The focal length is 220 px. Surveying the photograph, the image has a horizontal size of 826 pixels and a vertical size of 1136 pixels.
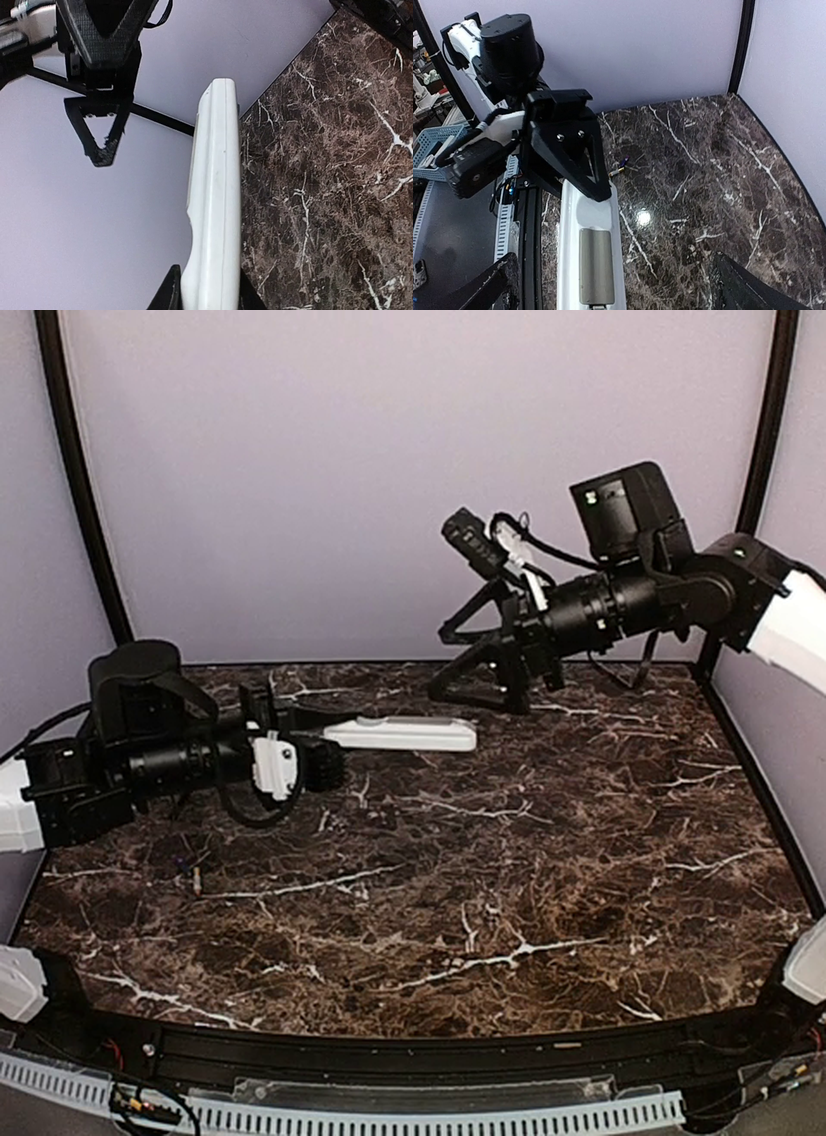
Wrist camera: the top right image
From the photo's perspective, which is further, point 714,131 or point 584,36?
point 714,131

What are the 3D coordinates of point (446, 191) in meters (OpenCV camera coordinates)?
(-0.556, 0.120, 0.586)

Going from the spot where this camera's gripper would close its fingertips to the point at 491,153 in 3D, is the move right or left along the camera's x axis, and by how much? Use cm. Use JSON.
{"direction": "left", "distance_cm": 9.8}

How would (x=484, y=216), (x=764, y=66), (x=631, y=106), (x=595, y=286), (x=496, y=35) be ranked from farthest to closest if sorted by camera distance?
1. (x=631, y=106)
2. (x=764, y=66)
3. (x=484, y=216)
4. (x=496, y=35)
5. (x=595, y=286)

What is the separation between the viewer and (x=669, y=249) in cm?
42.9

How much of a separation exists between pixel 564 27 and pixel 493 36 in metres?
0.460

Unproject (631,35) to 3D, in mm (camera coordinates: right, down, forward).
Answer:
(56, -361, 600)

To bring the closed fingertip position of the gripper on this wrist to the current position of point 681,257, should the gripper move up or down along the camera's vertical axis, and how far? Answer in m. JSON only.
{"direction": "down", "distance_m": 0.160}

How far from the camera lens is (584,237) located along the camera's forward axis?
0.150m

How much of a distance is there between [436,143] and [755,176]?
1.151 meters

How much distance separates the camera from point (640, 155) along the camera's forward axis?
0.602 m

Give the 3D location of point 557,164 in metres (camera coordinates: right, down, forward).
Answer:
(-0.045, 0.007, 0.175)

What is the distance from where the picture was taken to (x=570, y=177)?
174 mm

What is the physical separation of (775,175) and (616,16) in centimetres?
63.6

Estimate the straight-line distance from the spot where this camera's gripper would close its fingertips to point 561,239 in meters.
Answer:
0.071

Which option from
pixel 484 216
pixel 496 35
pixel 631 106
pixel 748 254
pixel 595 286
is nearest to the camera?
pixel 595 286

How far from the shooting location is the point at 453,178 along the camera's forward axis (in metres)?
0.136

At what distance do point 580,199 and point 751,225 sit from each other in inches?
17.61

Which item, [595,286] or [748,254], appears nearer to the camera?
[595,286]

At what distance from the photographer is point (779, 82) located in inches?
20.47

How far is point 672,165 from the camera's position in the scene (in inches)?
22.34

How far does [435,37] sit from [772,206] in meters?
1.063

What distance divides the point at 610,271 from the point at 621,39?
634mm

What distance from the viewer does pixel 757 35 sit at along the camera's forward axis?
1.827 ft

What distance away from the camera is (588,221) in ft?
0.532

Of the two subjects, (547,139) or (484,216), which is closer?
(547,139)

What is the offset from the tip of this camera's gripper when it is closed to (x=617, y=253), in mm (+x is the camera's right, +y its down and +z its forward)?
(2, 22, 62)
